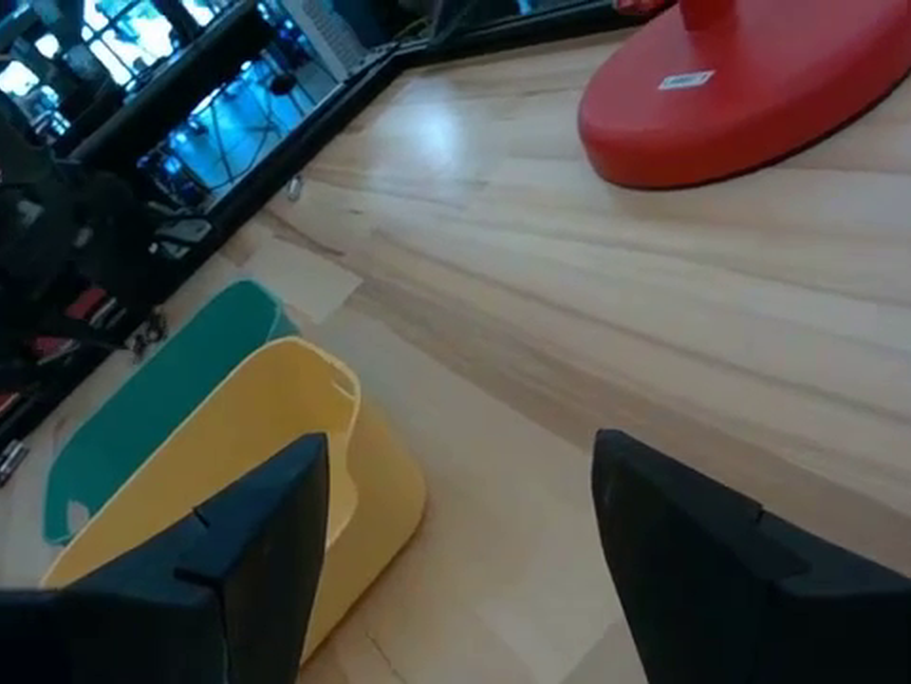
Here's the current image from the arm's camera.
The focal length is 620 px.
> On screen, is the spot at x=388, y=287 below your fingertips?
No.
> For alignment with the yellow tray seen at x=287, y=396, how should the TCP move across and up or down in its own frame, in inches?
Go 2.4in to the left and 2.6in down.
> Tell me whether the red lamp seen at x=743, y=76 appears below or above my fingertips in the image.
In the image, the red lamp seen at x=743, y=76 is above the fingertips.
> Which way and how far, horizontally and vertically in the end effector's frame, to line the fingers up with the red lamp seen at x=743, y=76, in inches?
Move 5.3in to the right and 2.8in up.
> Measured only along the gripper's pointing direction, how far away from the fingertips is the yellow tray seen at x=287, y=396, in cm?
Estimated 16.0cm.
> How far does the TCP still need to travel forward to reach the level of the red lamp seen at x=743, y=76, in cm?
18.4cm from the fingertips.
